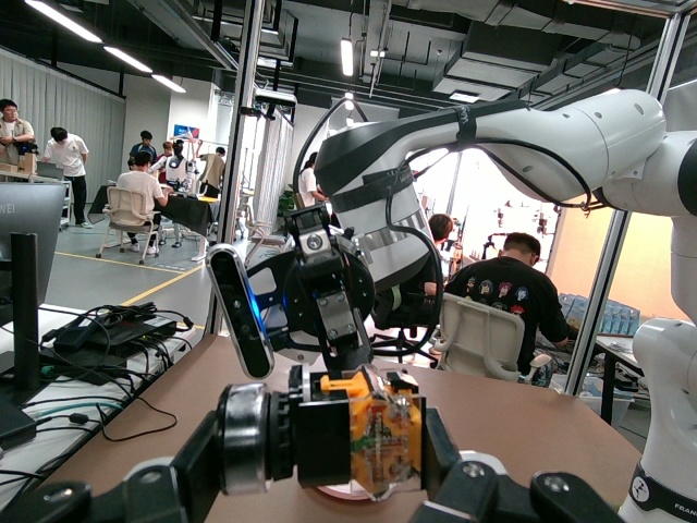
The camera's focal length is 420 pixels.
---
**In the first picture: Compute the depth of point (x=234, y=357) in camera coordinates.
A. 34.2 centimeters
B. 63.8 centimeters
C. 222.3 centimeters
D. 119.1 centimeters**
D

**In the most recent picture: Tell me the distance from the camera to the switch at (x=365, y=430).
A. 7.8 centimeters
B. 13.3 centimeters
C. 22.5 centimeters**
B

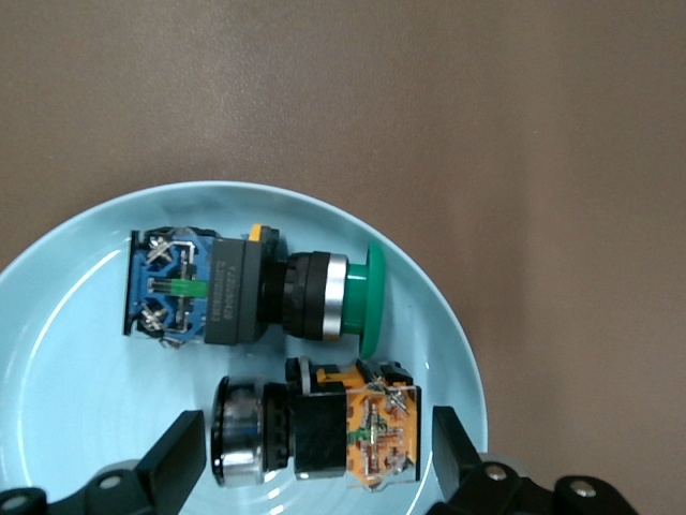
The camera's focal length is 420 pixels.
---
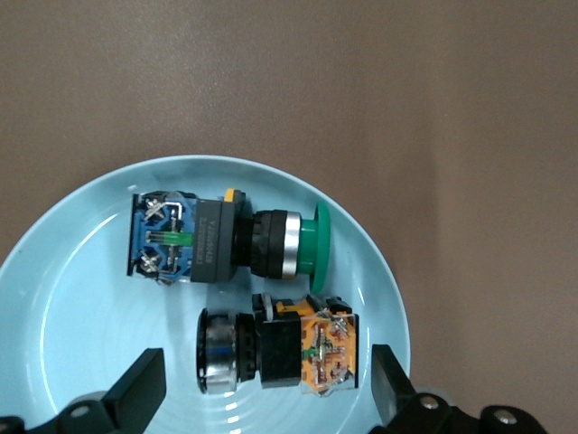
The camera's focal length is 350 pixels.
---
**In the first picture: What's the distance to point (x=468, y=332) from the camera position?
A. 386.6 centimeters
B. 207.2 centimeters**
B

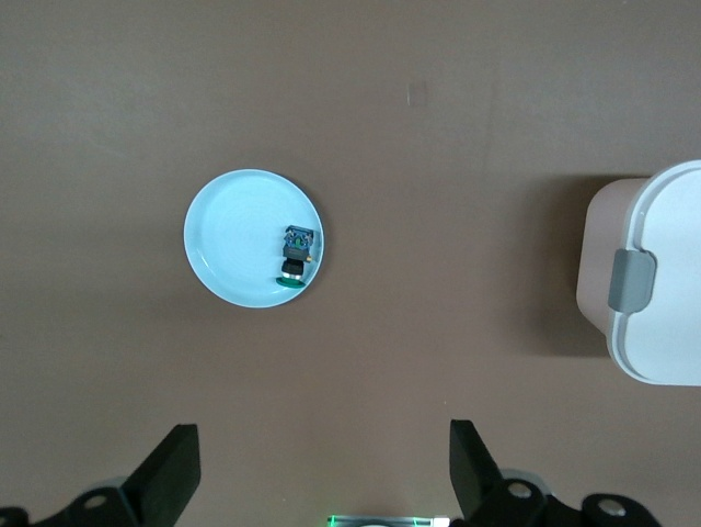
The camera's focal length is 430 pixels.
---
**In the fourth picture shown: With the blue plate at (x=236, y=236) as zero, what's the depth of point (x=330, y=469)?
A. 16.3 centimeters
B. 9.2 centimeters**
B

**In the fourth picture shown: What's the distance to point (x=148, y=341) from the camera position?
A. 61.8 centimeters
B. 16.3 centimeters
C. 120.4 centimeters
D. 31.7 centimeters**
A

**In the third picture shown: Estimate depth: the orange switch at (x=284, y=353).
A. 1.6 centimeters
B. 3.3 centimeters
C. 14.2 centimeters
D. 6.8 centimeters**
C

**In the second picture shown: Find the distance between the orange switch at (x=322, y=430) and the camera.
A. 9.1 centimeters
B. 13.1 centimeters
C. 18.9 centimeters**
B

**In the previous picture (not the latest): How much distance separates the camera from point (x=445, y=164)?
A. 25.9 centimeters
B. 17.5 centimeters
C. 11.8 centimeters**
B

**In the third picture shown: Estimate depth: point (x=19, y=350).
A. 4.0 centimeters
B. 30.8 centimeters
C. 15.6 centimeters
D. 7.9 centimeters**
C

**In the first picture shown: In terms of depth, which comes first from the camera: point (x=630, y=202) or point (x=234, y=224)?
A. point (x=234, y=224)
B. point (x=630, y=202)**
B

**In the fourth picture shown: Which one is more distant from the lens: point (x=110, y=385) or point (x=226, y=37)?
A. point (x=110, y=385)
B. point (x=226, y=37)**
A

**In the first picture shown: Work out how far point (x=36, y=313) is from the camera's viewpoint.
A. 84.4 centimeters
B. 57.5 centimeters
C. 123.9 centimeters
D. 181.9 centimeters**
A

